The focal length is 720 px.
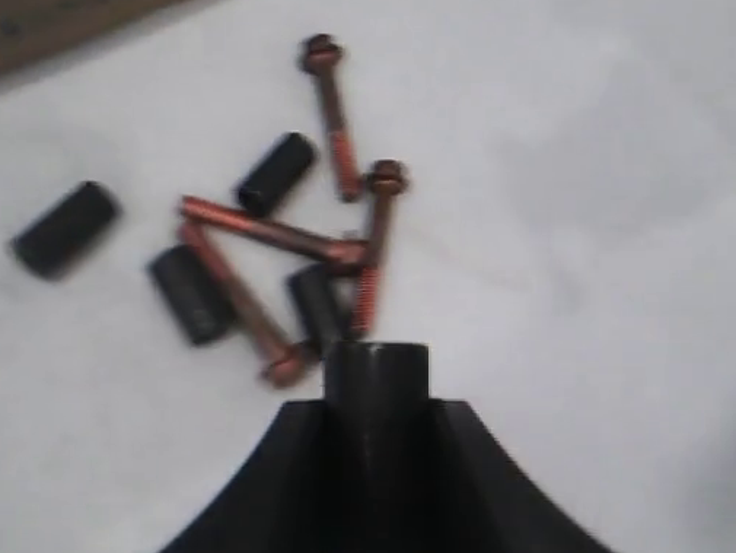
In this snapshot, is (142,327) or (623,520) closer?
(142,327)

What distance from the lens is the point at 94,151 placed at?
28.2cm

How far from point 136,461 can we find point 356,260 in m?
0.111

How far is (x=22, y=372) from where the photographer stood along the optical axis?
0.244m

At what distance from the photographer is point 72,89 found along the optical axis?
0.288 metres

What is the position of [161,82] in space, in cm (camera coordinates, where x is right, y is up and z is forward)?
(-8.8, 8.2, 30.5)

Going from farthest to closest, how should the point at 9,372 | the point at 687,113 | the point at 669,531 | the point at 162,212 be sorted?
the point at 687,113
the point at 669,531
the point at 162,212
the point at 9,372

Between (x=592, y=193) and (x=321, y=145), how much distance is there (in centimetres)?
15.3

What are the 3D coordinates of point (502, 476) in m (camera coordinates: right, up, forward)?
(0.017, -0.025, 0.090)

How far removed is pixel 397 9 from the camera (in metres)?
0.375

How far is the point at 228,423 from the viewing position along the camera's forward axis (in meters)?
0.265

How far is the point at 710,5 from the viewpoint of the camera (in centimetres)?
48.8

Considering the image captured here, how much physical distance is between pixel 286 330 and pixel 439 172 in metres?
0.115

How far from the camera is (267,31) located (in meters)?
0.337

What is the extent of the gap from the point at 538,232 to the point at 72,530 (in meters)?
0.242

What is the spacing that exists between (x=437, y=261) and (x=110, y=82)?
160mm

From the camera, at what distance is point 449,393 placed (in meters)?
0.307

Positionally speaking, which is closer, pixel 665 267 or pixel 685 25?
pixel 665 267

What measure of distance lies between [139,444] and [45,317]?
0.181ft

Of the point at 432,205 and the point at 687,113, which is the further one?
the point at 687,113

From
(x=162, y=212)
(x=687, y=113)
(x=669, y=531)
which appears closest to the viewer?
(x=162, y=212)

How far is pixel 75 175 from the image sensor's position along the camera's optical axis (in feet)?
0.905

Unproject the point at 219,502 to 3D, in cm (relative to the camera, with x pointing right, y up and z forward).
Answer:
(-1.7, -2.6, 8.5)
